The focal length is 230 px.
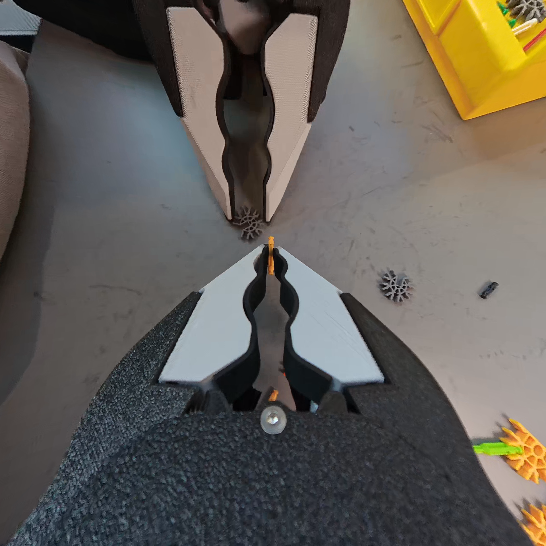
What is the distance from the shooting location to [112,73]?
0.605ft

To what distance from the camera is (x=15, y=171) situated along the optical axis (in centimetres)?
14.6

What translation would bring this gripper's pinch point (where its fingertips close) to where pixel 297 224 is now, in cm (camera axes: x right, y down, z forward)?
(1.8, -2.2, 1.8)

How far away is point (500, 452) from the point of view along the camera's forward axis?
0.144 metres

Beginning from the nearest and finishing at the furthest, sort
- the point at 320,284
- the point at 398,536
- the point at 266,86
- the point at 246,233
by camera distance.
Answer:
1. the point at 398,536
2. the point at 320,284
3. the point at 266,86
4. the point at 246,233

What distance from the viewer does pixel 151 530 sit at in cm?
3.8

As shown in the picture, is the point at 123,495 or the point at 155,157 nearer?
the point at 123,495

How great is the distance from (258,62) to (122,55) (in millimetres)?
111

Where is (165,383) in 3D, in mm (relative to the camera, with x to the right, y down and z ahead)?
(-30, 31, 64)

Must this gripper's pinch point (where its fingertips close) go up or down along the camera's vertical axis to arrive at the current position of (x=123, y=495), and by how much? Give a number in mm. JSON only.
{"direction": "down", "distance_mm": 54}

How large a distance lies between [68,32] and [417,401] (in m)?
0.335

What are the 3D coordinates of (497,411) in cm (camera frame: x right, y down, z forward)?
(15.1, 9.3, 15.4)

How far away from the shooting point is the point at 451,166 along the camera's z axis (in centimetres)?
18.1

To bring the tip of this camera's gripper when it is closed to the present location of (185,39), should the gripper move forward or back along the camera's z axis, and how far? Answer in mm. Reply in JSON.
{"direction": "back", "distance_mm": 46}

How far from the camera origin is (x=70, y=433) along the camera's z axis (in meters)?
0.145

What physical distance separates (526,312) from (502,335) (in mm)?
26

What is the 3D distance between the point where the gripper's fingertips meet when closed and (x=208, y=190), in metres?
0.071

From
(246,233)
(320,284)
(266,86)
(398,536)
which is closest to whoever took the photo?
(398,536)

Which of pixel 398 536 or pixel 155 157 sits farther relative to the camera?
pixel 155 157

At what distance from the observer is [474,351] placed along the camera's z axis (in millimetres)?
160

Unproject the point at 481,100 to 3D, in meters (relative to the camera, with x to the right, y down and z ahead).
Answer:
(0.139, -0.115, 0.153)

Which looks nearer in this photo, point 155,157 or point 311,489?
point 311,489

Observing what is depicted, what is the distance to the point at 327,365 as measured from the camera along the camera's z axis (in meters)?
0.068

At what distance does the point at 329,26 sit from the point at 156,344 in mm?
155

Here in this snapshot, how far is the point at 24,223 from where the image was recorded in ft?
0.539

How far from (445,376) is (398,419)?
5.43 inches

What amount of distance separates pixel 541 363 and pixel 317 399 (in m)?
0.196
